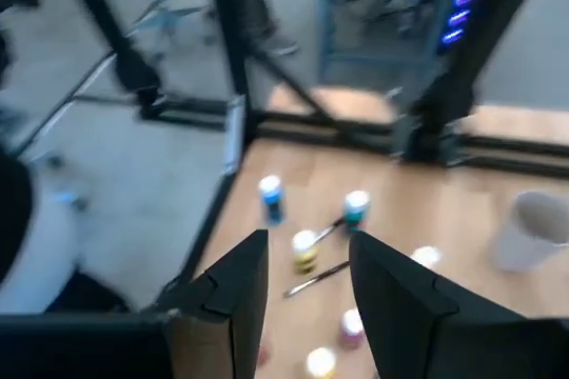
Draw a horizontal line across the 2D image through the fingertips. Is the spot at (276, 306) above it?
No
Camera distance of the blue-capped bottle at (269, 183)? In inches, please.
21.7 in
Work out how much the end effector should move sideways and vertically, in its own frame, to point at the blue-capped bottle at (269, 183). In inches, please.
Left by 1.2 in, down by 5.2 in
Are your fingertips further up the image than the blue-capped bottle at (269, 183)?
No
